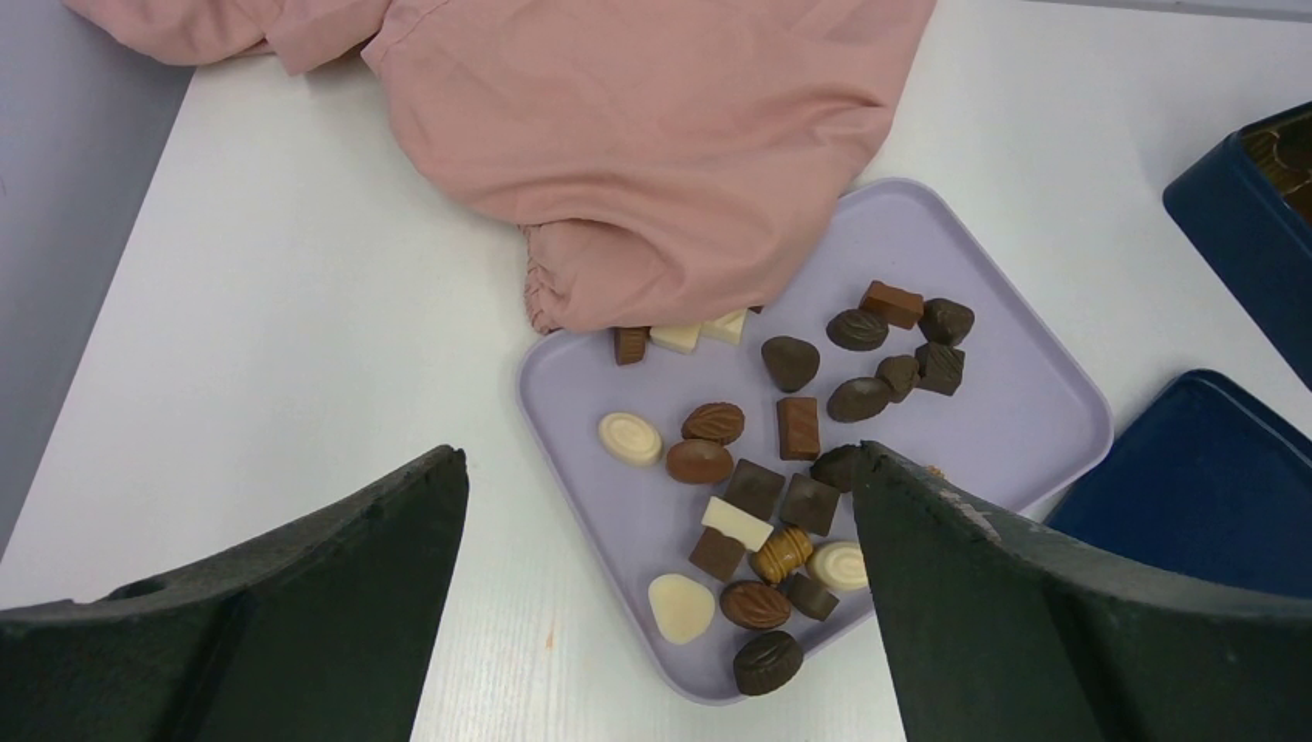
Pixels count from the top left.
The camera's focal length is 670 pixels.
How about the chocolate seen at (x=789, y=356), does it exceed 60 millimeters across? (yes/no)
no
Depth of the chocolate seen at (x=789, y=356) from the viewer? Tell me briefly.
About 381 millimeters.
